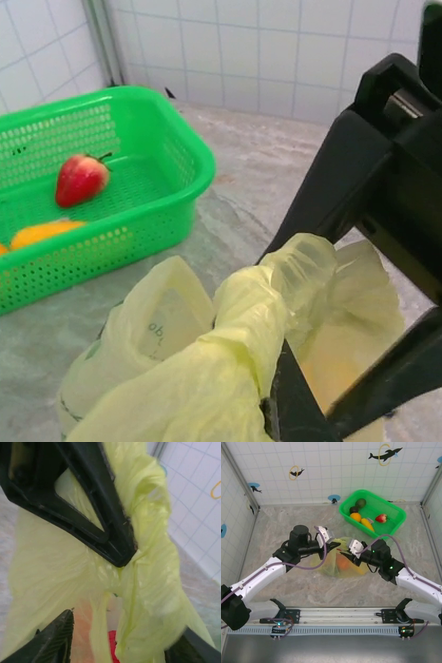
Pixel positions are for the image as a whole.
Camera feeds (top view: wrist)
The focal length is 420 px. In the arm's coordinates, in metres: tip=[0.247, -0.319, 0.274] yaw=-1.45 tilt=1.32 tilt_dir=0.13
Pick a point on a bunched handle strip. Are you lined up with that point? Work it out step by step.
Bunched handle strip: at (254, 316)
Where the gripper would land if lowered vertically: (258, 355)
Gap right in the picture ≈ 0.000 m
Gap up in the picture ≈ 0.005 m
Picture right, in the arm's axes = (cos(yaw), sin(yaw)) = (cos(-1.45), sin(-1.45)) = (0.121, -0.993)
Picture up, in the arm's axes = (-sin(yaw), cos(yaw)) = (0.993, 0.121)
Move = gap right * picture right + gap up * picture up = 0.000 * (0.121, -0.993) + 0.005 * (0.993, 0.121) = (0.005, 0.001) m
Goal = tip + move = (0.247, -0.319) + (0.005, 0.001) = (0.252, -0.318) m
Length of the move = sqrt(0.005^2 + 0.001^2) = 0.005 m
Lined up (within 0.02 m)? 0.005 < 0.02, so yes
